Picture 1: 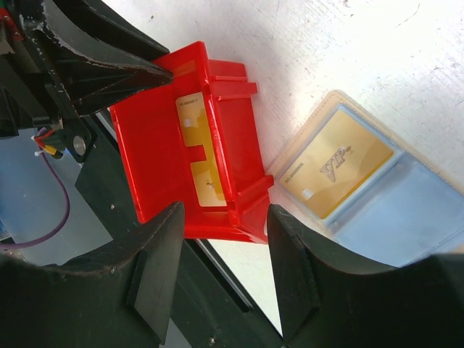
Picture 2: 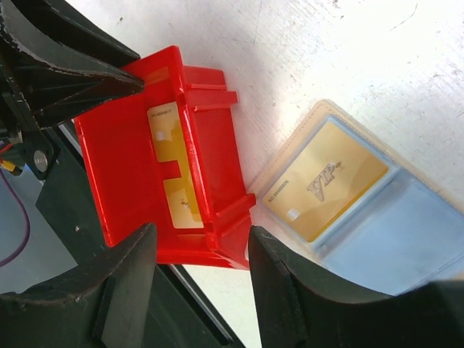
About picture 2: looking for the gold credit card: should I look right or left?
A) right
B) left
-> A
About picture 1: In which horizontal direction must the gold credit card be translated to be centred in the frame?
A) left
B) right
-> A
